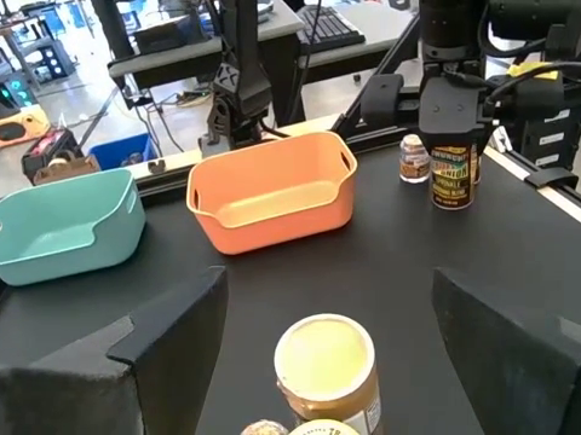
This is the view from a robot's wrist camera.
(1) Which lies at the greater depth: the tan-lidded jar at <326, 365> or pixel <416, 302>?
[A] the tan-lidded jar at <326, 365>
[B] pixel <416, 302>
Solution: [B] pixel <416, 302>
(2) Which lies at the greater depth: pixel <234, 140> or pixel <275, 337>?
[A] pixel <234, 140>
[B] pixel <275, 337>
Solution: [A] pixel <234, 140>
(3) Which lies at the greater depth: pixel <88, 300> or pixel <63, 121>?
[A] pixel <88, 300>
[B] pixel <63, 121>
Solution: [B] pixel <63, 121>
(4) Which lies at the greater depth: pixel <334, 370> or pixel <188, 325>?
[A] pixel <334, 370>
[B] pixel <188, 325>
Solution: [A] pixel <334, 370>
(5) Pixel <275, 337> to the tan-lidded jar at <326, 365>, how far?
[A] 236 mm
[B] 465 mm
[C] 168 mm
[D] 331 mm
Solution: [C] 168 mm
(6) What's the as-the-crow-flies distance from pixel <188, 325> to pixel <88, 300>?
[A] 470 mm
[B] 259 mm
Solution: [A] 470 mm
